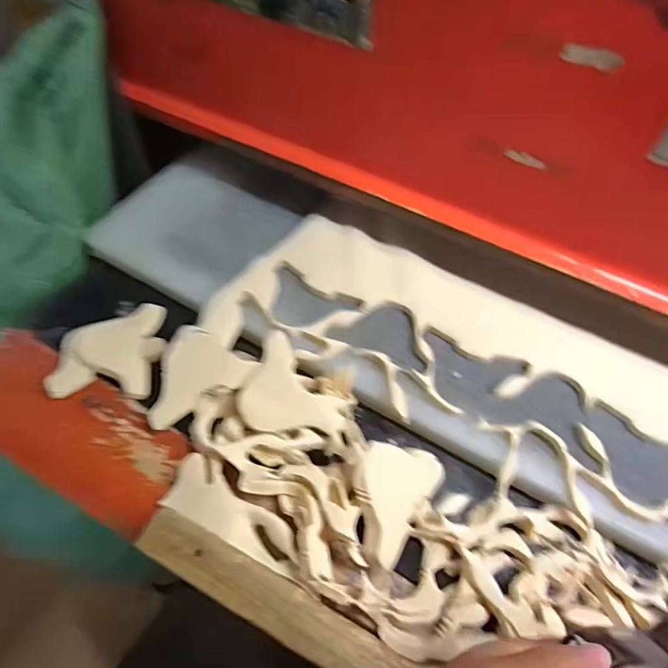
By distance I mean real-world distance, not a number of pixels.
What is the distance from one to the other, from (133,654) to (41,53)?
120.7 cm

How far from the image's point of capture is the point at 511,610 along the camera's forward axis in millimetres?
378

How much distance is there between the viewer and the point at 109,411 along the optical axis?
50.9 cm

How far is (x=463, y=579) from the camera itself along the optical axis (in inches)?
15.70

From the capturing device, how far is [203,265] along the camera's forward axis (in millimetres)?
622

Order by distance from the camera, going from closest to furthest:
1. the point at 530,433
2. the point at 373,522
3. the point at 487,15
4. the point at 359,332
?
the point at 373,522 < the point at 530,433 < the point at 359,332 < the point at 487,15

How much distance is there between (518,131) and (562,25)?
4.89 inches

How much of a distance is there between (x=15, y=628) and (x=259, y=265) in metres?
1.366

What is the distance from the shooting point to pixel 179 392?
49.3 centimetres

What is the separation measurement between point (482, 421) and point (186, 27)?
0.591m

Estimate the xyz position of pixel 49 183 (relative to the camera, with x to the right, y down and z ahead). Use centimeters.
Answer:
(-33.6, -17.7, 56.5)

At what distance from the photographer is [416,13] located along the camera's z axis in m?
0.641

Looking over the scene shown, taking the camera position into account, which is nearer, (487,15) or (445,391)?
(445,391)

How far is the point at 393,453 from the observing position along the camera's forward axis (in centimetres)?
45.0

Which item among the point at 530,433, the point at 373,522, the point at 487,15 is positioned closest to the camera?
the point at 373,522

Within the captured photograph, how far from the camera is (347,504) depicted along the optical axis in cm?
42.3

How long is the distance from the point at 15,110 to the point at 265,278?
324 mm

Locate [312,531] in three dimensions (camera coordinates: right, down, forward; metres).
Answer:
(-0.018, 0.171, 0.402)

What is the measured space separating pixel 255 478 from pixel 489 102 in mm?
591

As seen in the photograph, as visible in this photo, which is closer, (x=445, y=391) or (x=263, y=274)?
(x=445, y=391)

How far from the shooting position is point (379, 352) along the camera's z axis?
0.528 metres

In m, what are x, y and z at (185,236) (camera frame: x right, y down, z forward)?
(-0.195, -0.128, 0.623)
